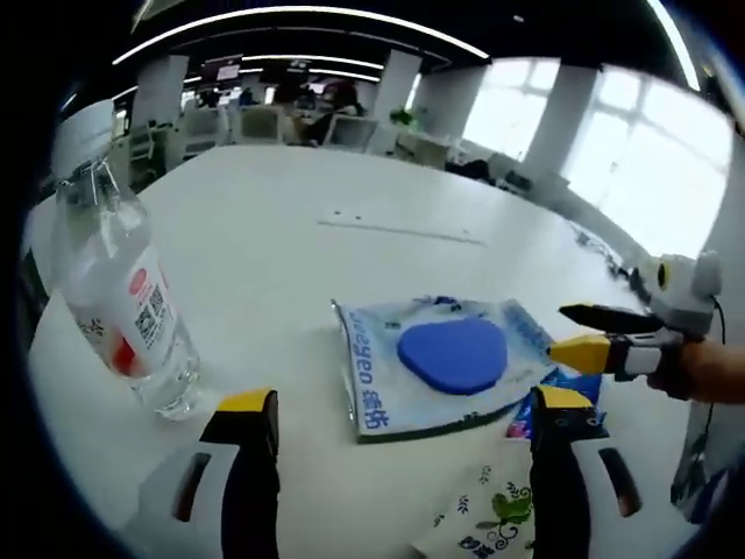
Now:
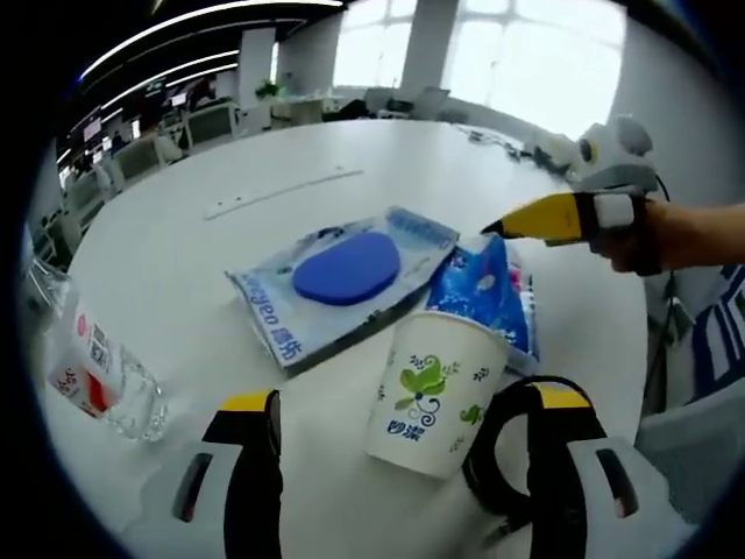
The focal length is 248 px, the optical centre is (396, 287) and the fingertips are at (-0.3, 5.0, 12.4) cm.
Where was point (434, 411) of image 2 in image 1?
[509, 537]
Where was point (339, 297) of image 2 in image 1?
[440, 381]
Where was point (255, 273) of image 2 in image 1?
[363, 315]
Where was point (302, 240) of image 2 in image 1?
[418, 299]
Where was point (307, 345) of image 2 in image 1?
[395, 422]
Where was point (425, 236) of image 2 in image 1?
[533, 345]
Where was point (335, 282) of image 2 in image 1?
[441, 363]
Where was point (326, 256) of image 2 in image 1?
[439, 330]
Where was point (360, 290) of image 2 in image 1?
[463, 383]
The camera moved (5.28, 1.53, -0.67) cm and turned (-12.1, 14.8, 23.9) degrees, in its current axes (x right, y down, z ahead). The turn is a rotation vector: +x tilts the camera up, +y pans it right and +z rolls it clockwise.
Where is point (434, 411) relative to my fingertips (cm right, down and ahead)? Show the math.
Match in image 1: (509, 537)
Lens distortion: too large to triangulate
Estimated depth ≈ 9.9 cm
Right of the camera ≈ 1.7 cm
Down from the camera ≈ 5.5 cm
From the fingertips = (right, down, depth) - fingertips = (1.7, 5.5, 9.9) - (-0.3, 5.0, 12.4) = (2.0, 0.5, -2.5) cm
Between the fingers? maybe
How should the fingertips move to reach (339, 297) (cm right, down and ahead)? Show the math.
Match in image 1: (440, 381)
Lens distortion: too large to triangulate
Estimated depth ≈ 19.6 cm
Right of the camera = (x - centre x) × depth / focal length = (339 - 396) × 19.6 / 248 = -4.5 cm
Down from the camera = (y - centre y) × depth / focal length = (297 - 287) × 19.6 / 248 = 0.8 cm
From the fingertips = (right, down, depth) - fingertips = (-4.5, 0.8, 19.6) - (-0.3, 5.0, 12.4) = (-4.2, -4.2, 7.2) cm
Between the fingers? no
